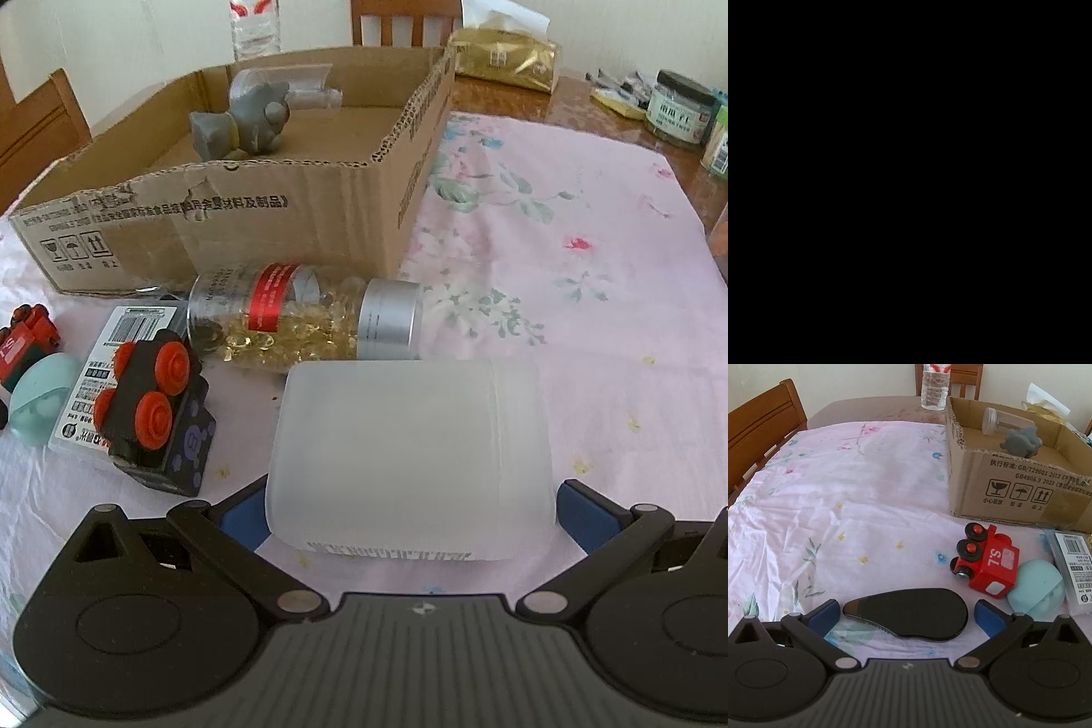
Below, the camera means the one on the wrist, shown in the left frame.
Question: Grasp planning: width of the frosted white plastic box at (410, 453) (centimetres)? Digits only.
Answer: 8.1

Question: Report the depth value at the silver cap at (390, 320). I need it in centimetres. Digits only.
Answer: 14.4

